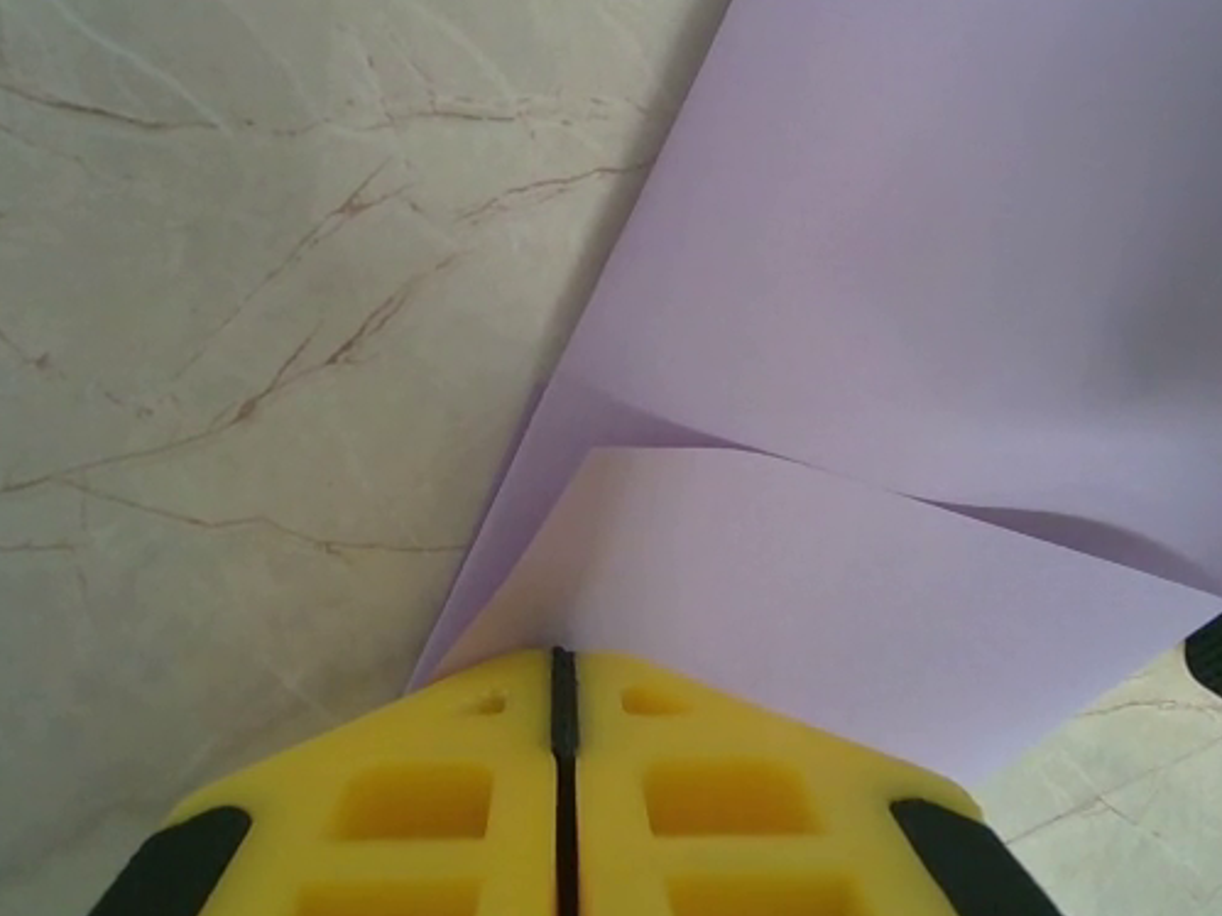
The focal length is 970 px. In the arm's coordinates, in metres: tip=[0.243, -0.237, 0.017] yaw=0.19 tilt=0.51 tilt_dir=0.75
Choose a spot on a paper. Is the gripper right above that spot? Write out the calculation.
Paper: pixel (975, 224)
Where the gripper would land: (556, 692)
Gap right in the picture ≈ 0.048 m
Gap up in the picture ≈ 0.045 m
Picture right, in the arm's axes = (cos(yaw), sin(yaw)) = (cos(0.19), sin(0.19)) = (0.982, 0.189)
Picture up, in the arm's axes = (-sin(yaw), cos(yaw)) = (-0.189, 0.982)
Move = gap right × picture right + gap up × picture up = 0.048 × (0.982, 0.189) + 0.045 × (-0.189, 0.982) = (0.039, 0.053) m
Goal = tip + move = (0.243, -0.237) + (0.039, 0.053) = (0.282, -0.184) m
Distance to move = √(0.039² + 0.053²) = 0.066 m
Lined up (within 0.02 m)? 0.066 ≥ 0.02, so no
